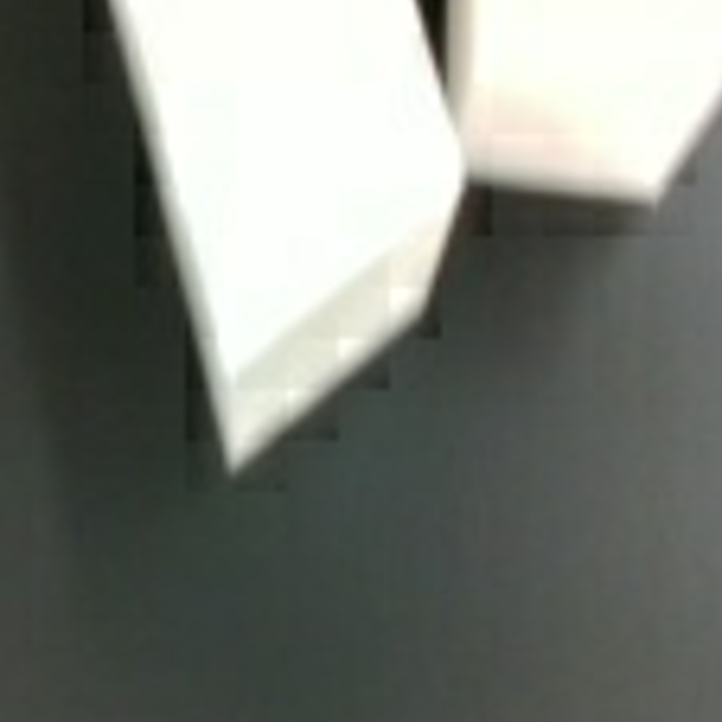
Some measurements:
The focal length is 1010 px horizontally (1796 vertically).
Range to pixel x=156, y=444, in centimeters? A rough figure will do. Looks like 14 centimeters.
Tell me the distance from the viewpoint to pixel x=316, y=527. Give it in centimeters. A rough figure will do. That's 14 centimeters.
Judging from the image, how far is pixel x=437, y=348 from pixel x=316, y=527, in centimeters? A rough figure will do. About 2 centimeters apart.
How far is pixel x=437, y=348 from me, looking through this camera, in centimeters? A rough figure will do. The depth is 14 centimeters.
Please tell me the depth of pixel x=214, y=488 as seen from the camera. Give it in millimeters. I'd say 138 millimeters.
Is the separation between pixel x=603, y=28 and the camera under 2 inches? Nope.
